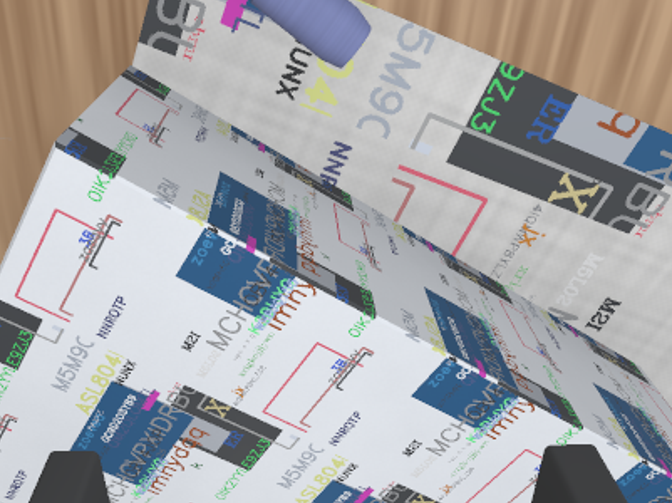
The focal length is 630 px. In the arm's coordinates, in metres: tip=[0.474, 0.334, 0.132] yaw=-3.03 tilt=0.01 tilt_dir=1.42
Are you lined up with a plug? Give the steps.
Plug: at (304, 7)
Going straight down, the gripper lands at: (310, 314)
Error right in the image: about 0.001 m
Error up in the image: about 0.060 m
Image right, in the arm's axes = (cos(yaw), sin(yaw)) = (cos(-3.03), sin(-3.03)) = (-0.994, -0.111)
Image up, in the arm's axes = (-sin(yaw), cos(yaw)) = (0.111, -0.994)
Move = error right * image right + error up * image up = 0.001 * (-0.994, -0.111) + 0.060 * (0.111, -0.994) = (0.006, -0.060) m
Goal = tip + move = (0.474, 0.334) + (0.006, -0.060) = (0.480, 0.274) m
Length of the move = sqrt(0.006^2 + (-0.060)^2) = 0.060 m
Lined up (within 0.02 m)? 0.060 >= 0.02, so no
